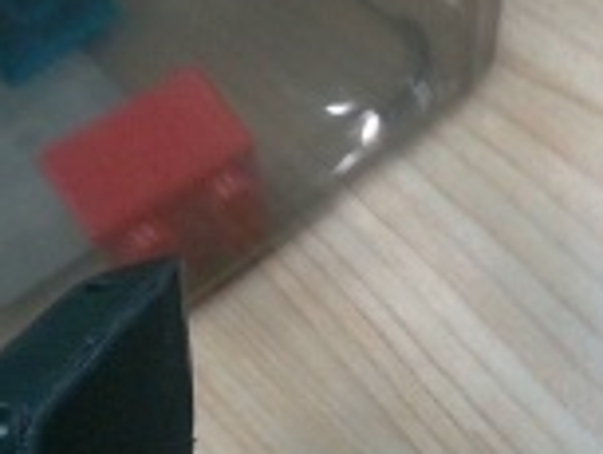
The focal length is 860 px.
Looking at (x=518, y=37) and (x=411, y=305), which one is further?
(x=518, y=37)

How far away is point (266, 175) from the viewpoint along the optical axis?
0.614ft

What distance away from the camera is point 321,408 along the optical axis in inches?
6.06

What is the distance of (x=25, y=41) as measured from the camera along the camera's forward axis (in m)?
0.21

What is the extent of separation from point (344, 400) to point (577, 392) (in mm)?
42

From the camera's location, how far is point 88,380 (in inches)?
2.99

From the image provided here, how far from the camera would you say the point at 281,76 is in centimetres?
20.4

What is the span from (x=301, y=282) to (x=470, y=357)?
0.04 metres

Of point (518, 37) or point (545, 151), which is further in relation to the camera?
point (518, 37)

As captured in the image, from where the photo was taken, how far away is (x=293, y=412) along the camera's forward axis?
0.15 meters

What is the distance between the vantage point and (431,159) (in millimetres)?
183

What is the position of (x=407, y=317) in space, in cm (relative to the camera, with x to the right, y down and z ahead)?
(2.1, 1.7, 16.1)

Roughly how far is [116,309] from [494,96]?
4.97 inches

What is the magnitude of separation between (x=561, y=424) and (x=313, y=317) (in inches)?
2.01

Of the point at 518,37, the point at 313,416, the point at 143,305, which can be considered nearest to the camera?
the point at 143,305

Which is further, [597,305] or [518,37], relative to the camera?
[518,37]

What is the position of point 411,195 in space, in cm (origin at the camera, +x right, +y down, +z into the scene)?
(2.3, -0.7, 17.8)

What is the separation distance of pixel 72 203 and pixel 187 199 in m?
0.02

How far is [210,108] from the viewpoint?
0.501 ft

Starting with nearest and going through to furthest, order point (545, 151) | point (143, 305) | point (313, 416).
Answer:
point (143, 305) → point (313, 416) → point (545, 151)

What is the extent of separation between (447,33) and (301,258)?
69mm

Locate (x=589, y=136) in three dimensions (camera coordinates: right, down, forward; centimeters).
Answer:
(6.2, -1.9, 17.8)

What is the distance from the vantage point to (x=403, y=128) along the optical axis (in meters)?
0.19
